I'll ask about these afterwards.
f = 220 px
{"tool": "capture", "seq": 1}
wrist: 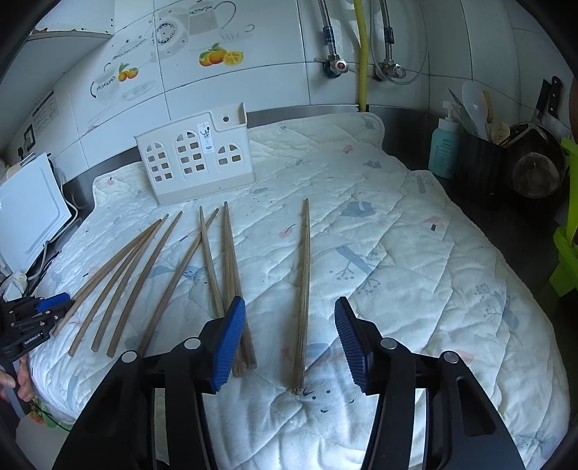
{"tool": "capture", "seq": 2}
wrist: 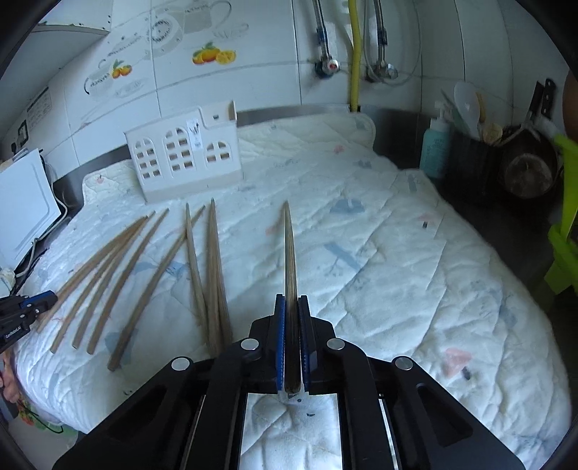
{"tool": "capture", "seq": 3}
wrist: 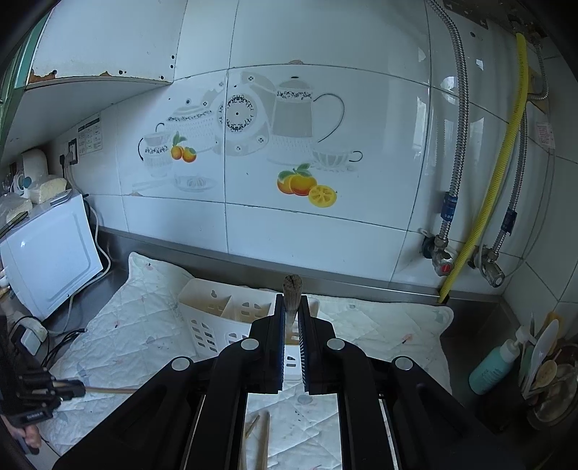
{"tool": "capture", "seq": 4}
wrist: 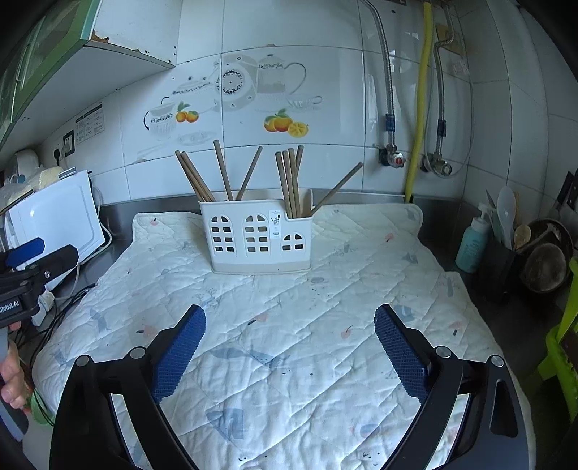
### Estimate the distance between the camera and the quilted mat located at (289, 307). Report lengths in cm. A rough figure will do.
approx. 33 centimeters

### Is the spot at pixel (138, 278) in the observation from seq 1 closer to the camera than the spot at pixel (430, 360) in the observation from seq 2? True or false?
false

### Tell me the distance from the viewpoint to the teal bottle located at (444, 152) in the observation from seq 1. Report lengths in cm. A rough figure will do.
approx. 33 centimeters

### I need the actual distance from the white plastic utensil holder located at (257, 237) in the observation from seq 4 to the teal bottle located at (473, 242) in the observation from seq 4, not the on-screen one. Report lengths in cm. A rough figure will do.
approx. 46 centimeters

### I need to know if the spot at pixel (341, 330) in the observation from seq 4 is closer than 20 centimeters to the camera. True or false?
false

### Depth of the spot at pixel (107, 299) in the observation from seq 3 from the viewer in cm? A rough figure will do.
approx. 43 centimeters

